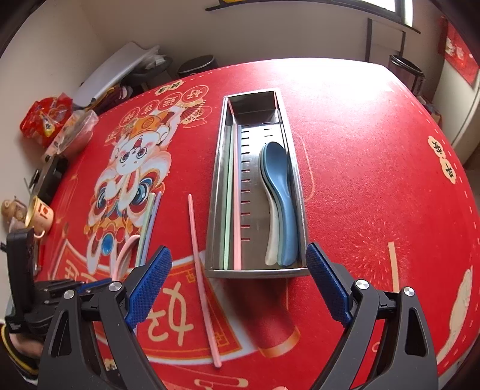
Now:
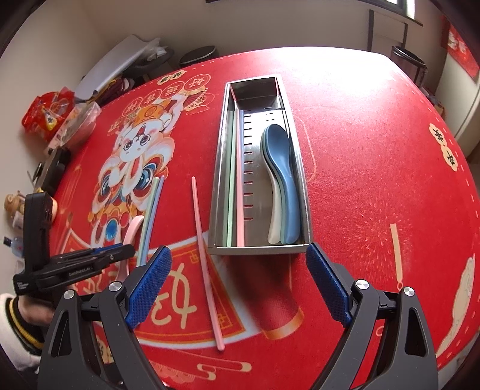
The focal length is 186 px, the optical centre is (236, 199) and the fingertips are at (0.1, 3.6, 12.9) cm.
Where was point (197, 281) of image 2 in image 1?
[194, 300]
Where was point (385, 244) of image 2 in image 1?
[383, 262]
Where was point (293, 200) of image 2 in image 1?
[291, 221]
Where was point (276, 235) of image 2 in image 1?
[273, 257]
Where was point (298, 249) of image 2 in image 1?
[295, 273]
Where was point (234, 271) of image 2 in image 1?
[231, 291]
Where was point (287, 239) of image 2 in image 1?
[284, 261]
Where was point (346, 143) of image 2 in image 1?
[345, 160]
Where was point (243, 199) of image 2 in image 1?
[240, 219]
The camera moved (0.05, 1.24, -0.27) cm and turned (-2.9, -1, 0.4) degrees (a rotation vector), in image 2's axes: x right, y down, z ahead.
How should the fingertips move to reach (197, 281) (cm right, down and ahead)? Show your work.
Match in image 1: (194, 300)
Lens distortion: too large to triangulate
Estimated depth ≈ 19.8 cm
Right of the camera ≈ -4.5 cm
Down from the camera ≈ 9.5 cm
From the fingertips = (right, down, depth) - fingertips = (-4.5, 9.5, 19.8) - (0.1, 3.6, 12.9) = (-4.6, 5.9, 6.9) cm
Between the fingers? no
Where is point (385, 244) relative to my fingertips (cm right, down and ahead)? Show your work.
Match in image 1: (383, 262)
Lens distortion: too large to triangulate
Estimated depth ≈ 15.8 cm
Right of the camera ≈ 17.2 cm
Down from the camera ≈ 5.1 cm
From the fingertips = (right, down, depth) - fingertips = (17.2, 5.1, 15.8) - (0.1, 3.6, 12.9) = (17.1, 1.5, 2.9) cm
Between the fingers? no
